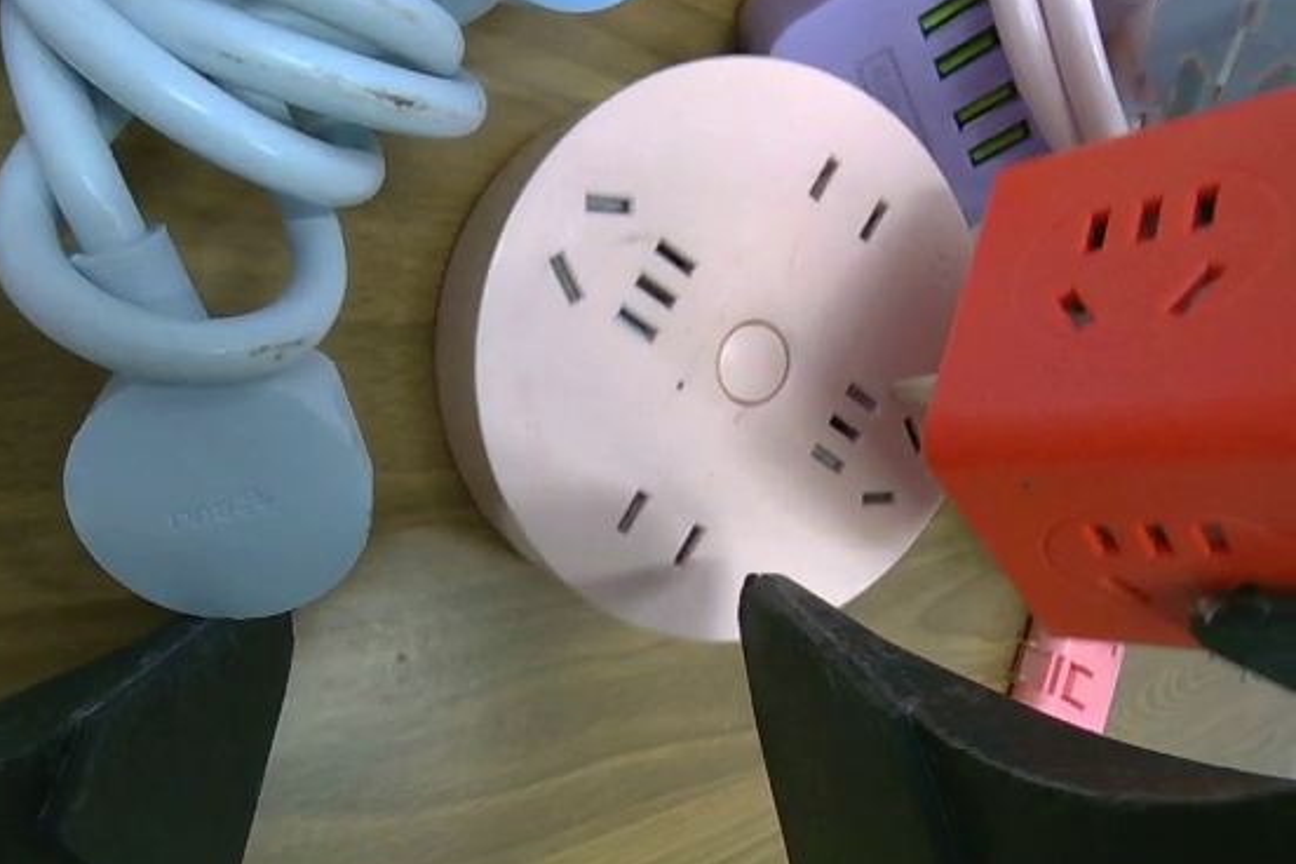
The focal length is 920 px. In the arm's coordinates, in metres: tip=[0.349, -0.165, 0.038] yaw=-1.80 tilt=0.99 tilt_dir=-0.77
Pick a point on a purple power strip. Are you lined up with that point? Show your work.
Purple power strip: at (881, 8)
Going straight down, the gripper lands at: (426, 567)
Error right in the image: about 0.077 m
Error up in the image: about 0.105 m
Image right, in the arm's axes = (cos(yaw), sin(yaw)) = (cos(-1.80), sin(-1.80)) = (-0.227, -0.974)
Image up, in the arm's axes = (-sin(yaw), cos(yaw)) = (0.974, -0.227)
Move = error right * image right + error up * image up = 0.077 * (-0.227, -0.974) + 0.105 * (0.974, -0.227) = (0.085, -0.099) m
Target = tip + move = (0.349, -0.165) + (0.085, -0.099) = (0.434, -0.264) m
Length of the move = sqrt(0.085^2 + (-0.099)^2) = 0.130 m
Lined up (within 0.02 m)? 0.130 >= 0.02, so no
